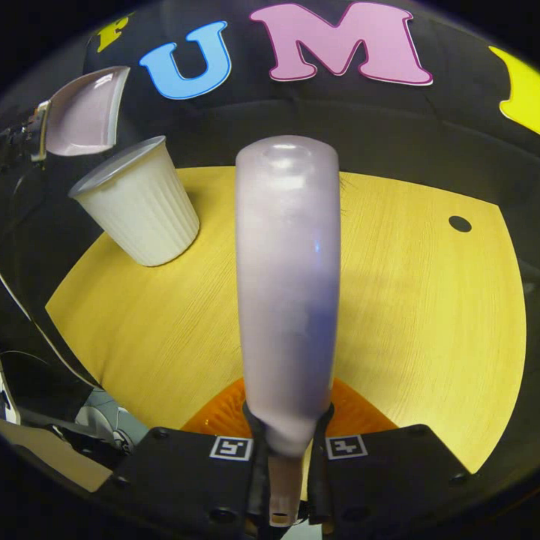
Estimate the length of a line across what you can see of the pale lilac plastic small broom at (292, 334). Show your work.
Actual size: about 3.8 cm
Edges: (240, 334), (336, 334)
Apparent size = 336 - 240 = 96 px
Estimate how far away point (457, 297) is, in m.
0.22
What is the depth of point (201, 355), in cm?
24.4
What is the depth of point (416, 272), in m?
0.26
